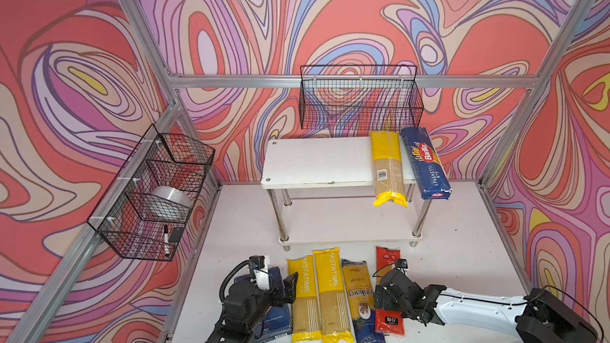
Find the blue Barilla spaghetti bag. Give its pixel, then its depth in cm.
(432, 188), 68.8 cm
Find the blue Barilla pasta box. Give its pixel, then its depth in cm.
(276, 321), 78.9 cm
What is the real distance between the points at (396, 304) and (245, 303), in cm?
39.5
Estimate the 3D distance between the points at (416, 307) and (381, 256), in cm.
33.5
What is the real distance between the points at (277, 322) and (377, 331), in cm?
28.6
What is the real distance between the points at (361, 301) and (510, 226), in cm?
69.2
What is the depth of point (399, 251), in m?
1.013
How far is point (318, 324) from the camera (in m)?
0.834
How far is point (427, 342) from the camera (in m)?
0.827
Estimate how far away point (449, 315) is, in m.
0.590
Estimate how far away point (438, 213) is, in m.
1.130
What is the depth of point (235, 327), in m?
0.617
